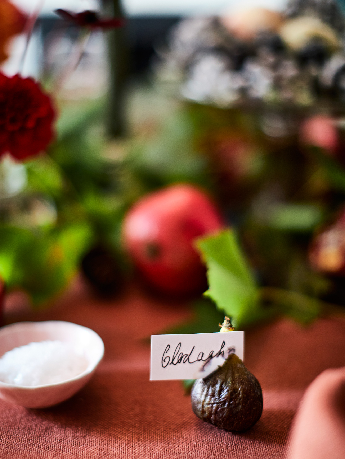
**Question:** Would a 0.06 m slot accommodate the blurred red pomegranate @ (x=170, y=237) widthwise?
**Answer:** no

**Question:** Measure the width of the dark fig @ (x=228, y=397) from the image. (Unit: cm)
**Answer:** roughly 4.4 cm

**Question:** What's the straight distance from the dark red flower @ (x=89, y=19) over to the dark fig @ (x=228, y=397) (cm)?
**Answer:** roughly 27.8 cm

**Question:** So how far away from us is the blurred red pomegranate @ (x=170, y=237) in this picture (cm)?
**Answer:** roughly 49.1 cm

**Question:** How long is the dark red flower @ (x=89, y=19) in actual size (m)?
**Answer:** roughly 0.050 m

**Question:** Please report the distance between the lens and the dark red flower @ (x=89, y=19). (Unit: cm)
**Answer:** roughly 39.4 cm

